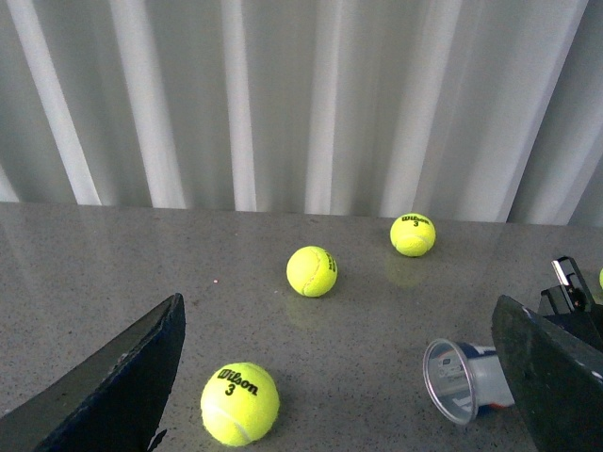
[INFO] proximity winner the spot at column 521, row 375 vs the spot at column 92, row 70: spot at column 521, row 375
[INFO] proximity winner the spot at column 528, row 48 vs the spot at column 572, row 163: spot at column 528, row 48
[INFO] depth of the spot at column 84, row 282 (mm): 516
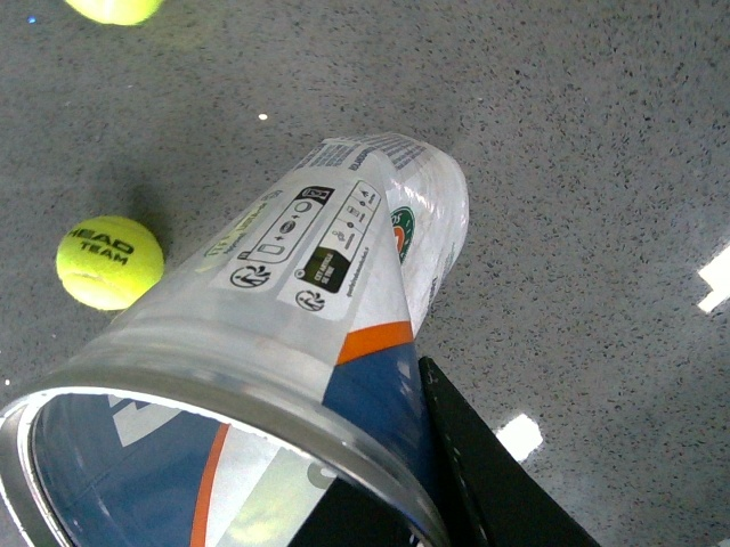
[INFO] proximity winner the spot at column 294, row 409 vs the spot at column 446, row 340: spot at column 294, row 409
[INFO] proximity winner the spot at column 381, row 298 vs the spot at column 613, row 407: spot at column 381, row 298
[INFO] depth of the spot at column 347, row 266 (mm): 85
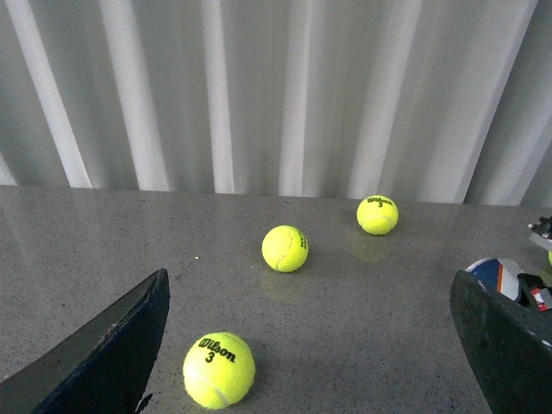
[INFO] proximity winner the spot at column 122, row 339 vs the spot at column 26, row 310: spot at column 122, row 339
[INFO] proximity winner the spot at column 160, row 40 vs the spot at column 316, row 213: spot at column 160, row 40
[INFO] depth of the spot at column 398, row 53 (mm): 562
